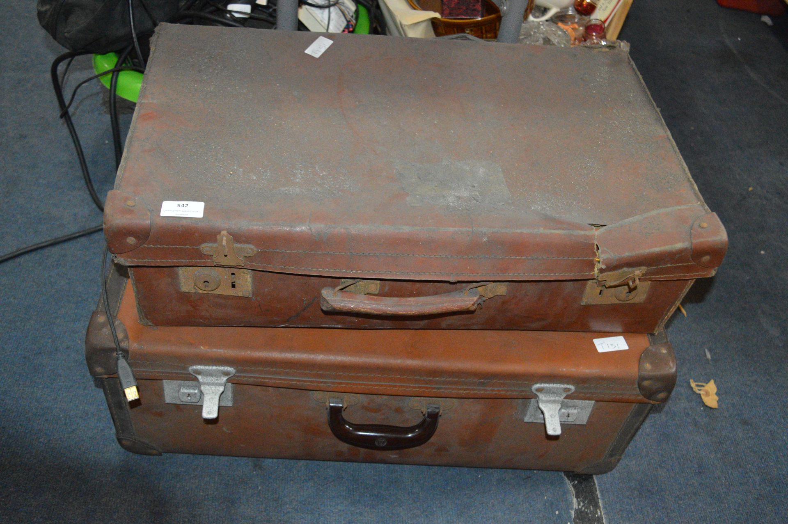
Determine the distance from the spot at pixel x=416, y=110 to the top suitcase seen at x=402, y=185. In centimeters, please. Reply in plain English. Around 12.4 centimetres.
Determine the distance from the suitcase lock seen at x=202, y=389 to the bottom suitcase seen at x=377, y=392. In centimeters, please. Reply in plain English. Around 18.7 centimetres.
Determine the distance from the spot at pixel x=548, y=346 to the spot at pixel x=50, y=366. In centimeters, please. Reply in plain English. Around 63.6 centimetres.
